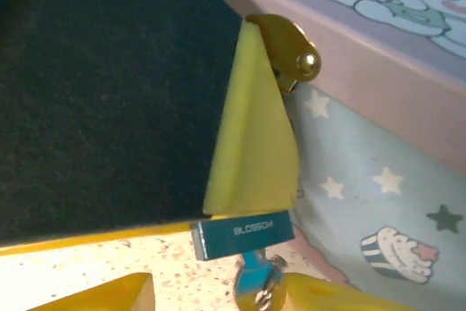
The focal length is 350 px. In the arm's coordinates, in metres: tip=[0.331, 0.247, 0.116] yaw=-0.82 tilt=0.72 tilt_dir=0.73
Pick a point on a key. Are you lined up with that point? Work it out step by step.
Key: at (260, 285)
Spot straight below the gripper: (212, 270)
Error right in the picture ≈ 0.011 m
Error up in the picture ≈ 0.002 m
Picture right, in the arm's axes = (cos(yaw), sin(yaw)) = (cos(-0.82), sin(-0.82)) = (0.682, -0.731)
Picture up, in the arm's axes = (-sin(yaw), cos(yaw)) = (0.731, 0.682)
Move = error right × picture right + error up × picture up = 0.011 × (0.682, -0.731) + 0.002 × (0.731, 0.682) = (0.009, -0.007) m
New position = tip + move = (0.331, 0.247) + (0.009, -0.007) = (0.340, 0.240) m
Distance to move = √(0.009² + (-0.007)²) = 0.011 m
Lined up (within 0.02 m)? 0.011 < 0.02, so yes
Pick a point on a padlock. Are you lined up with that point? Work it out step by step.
Padlock: at (243, 238)
Spot straight below the gripper: (212, 270)
Error right in the picture ≈ 0.007 m
Error up in the picture ≈ 0.013 m
Picture right, in the arm's axes = (cos(yaw), sin(yaw)) = (cos(-0.82), sin(-0.82)) = (0.682, -0.731)
Picture up, in the arm's axes = (-sin(yaw), cos(yaw)) = (0.731, 0.682)
Move = error right × picture right + error up × picture up = 0.007 × (0.682, -0.731) + 0.013 × (0.731, 0.682) = (0.014, 0.004) m
New position = tip + move = (0.331, 0.247) + (0.014, 0.004) = (0.345, 0.251) m
Distance to move = √(0.014² + 0.004²) = 0.015 m
Lined up (within 0.02 m)? 0.015 < 0.02, so yes
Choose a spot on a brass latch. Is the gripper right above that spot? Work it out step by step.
Brass latch: at (292, 54)
Spot straight below the gripper: (212, 270)
Error right in the picture ≈ 0.016 m
Error up in the picture ≈ 0.049 m
Picture right, in the arm's axes = (cos(yaw), sin(yaw)) = (cos(-0.82), sin(-0.82)) = (0.682, -0.731)
Picture up, in the arm's axes = (-sin(yaw), cos(yaw)) = (0.731, 0.682)
Move = error right × picture right + error up × picture up = 0.016 × (0.682, -0.731) + 0.049 × (0.731, 0.682) = (0.047, 0.022) m
New position = tip + move = (0.331, 0.247) + (0.047, 0.022) = (0.378, 0.269) m
Distance to move = √(0.047² + 0.022²) = 0.052 m
Lined up (within 0.02 m)? 0.052 ≥ 0.02, so no
